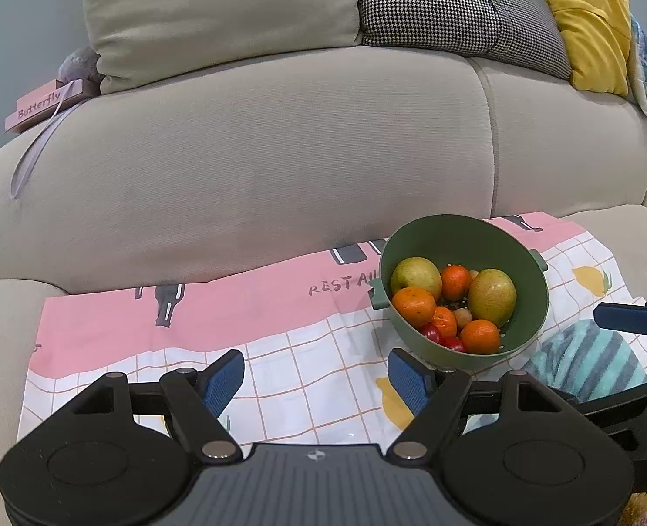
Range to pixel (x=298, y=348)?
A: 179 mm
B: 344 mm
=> B: 344 mm
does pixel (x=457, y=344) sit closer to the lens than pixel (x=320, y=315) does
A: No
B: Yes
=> B: Yes
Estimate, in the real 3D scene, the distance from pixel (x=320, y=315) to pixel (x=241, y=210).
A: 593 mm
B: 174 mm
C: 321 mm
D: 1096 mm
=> B: 174 mm
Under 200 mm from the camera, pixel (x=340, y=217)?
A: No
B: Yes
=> A: No
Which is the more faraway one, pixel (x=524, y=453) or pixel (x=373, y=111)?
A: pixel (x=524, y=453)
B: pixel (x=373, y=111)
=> B: pixel (x=373, y=111)
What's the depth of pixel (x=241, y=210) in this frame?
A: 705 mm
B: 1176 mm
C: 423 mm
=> C: 423 mm
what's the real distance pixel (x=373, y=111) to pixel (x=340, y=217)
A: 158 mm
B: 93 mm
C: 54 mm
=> A: 158 mm
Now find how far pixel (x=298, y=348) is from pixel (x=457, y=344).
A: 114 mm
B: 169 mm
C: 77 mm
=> B: 169 mm
